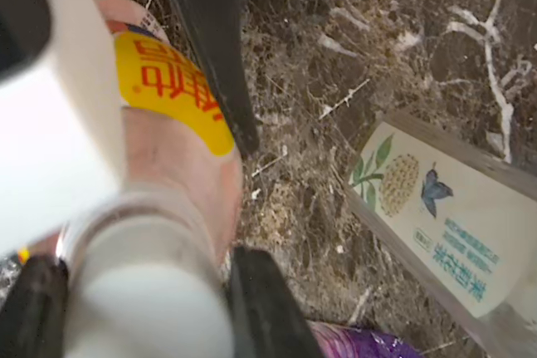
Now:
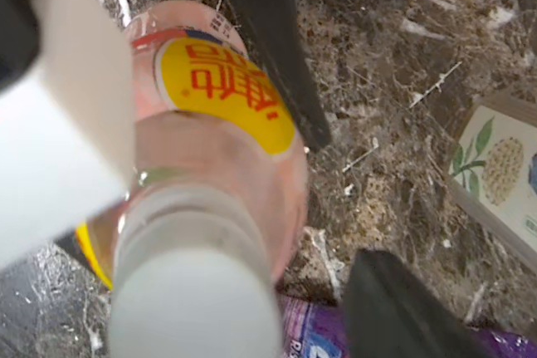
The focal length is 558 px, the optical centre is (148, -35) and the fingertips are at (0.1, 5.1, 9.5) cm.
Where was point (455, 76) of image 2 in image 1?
[362, 92]
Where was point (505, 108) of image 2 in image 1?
[403, 125]
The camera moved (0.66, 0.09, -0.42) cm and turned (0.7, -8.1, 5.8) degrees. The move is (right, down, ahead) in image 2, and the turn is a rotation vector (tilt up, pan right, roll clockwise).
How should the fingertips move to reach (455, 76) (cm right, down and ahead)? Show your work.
Same point in image 1: (362, 92)
Lens distortion: small
Corrected for the turn = (362, 92) rotated by (-0.7, 8.1, -5.8) degrees = (472, 80)
Parallax in x = 472 - 455 = 17 px
Pixels from centre = 472 - 148 = 324 px
Depth = (focal length * move right - pixels from centre * move ahead) / parallax = (558 * 0.66 - 324 * (-0.42)) / 17 = (368.28 - (-136.08)) / 17 = 504.36 / 17 = 29.7 cm
Right of the camera ~ 16.4 cm
Down from the camera ~ 5.5 cm
From the fingertips = (right, down, depth) - fingertips = (16.4, 5.5, 29.7) - (0.1, 5.1, 9.5) = (16.3, 0.4, 20.2) cm
If I closed now, would that point be between the fingertips? no
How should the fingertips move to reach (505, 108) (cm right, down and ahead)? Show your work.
Same point in image 1: (403, 125)
Lens distortion: small
Corrected for the turn = (403, 125) rotated by (-0.7, 8.1, -5.8) degrees = (524, 113)
Parallax in x = 524 - 505 = 19 px
Pixels from centre = 524 - 148 = 376 px
Depth = (focal length * move right - pixels from centre * move ahead) / parallax = (558 * 0.66 - 376 * (-0.42)) / 19 = (368.28 - (-157.92)) / 19 = 526.2 / 19 = 27.7 cm
Right of the camera ~ 17.7 cm
Down from the camera ~ 6.6 cm
From the fingertips = (right, down, depth) - fingertips = (17.7, 6.6, 27.7) - (0.1, 5.1, 9.5) = (17.6, 1.5, 18.2) cm
If I closed now, would that point be between the fingertips? no
